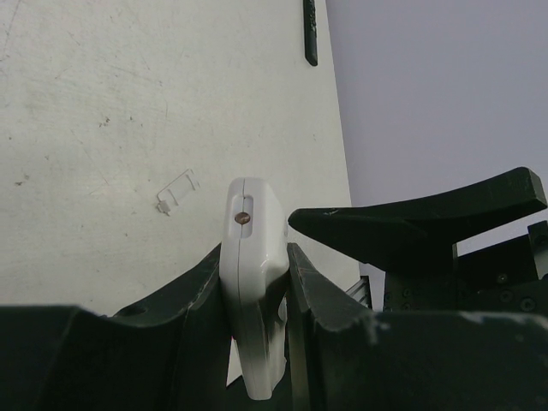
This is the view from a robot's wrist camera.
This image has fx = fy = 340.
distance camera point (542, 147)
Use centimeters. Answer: 64.3 cm
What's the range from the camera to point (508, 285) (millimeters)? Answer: 162 mm
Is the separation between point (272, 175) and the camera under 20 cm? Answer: nope
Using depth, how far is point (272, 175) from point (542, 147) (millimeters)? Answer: 547 mm
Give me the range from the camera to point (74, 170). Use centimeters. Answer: 24.2 cm
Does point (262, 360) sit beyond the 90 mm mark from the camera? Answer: yep
